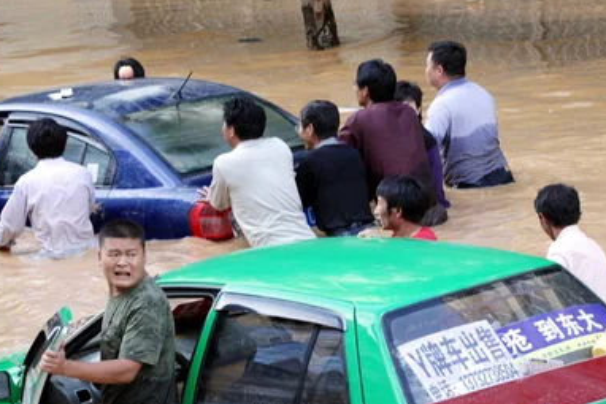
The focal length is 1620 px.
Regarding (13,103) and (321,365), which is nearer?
(321,365)

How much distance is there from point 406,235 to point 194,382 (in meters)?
1.52

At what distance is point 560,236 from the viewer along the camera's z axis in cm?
681

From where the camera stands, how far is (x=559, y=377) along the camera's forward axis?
5.54m

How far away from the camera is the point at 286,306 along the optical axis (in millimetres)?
5774

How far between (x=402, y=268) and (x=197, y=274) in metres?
0.86

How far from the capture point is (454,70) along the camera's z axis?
417 inches

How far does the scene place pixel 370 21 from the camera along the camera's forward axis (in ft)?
70.8

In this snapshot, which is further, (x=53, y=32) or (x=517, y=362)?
(x=53, y=32)

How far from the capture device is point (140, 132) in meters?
9.61

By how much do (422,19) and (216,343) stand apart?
1574 centimetres

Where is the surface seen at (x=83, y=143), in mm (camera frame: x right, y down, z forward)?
(-1325, -354, 9757)

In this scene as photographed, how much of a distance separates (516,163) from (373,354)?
6.71 m

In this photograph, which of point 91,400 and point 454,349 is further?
point 91,400

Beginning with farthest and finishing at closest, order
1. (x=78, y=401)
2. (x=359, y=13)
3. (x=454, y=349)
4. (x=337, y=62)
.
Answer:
1. (x=359, y=13)
2. (x=337, y=62)
3. (x=78, y=401)
4. (x=454, y=349)

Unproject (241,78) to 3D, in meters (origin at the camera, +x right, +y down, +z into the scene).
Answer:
(-0.66, -1.33, 17.51)

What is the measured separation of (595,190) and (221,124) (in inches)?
108

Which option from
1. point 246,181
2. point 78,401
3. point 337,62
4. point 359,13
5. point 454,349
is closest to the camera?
point 454,349

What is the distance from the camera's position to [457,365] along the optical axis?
5.54 m

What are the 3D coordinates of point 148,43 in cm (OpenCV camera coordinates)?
(-200, -205, 2098)

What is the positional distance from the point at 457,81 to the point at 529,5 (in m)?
11.5

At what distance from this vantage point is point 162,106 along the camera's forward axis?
390 inches

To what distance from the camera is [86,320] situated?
6749mm
